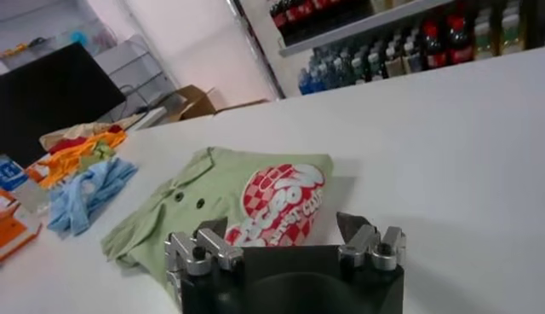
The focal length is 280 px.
Query: Not the pixel distance, the real one: how far is the crumpled light blue cloth at pixel x=84, y=192 from the point at x=161, y=18? (in cm)
Result: 232 cm
Query: distance from camera to the crumpled light blue cloth at pixel x=84, y=192? (in cm)
Result: 60 cm
Query: Now determine: the point at x=196, y=113 or the point at x=21, y=115, which is farther from the camera?
Result: the point at x=196, y=113
Query: Report the depth value at the point at x=415, y=34. (in cm)
Result: 108 cm
Query: depth from camera for the point at x=216, y=166
(in cm)
Result: 46 cm
Query: How much distance separates the camera from the point at x=64, y=40? (in cm)
Result: 265 cm
Query: Estimate how far the point at x=21, y=115 lies from the point at x=64, y=40 in the physical scene. (in cm)
Result: 200 cm
Query: What's the as-the-crow-flies distance from the point at x=216, y=166 to the point at x=415, y=34? (in cm)
Result: 101 cm
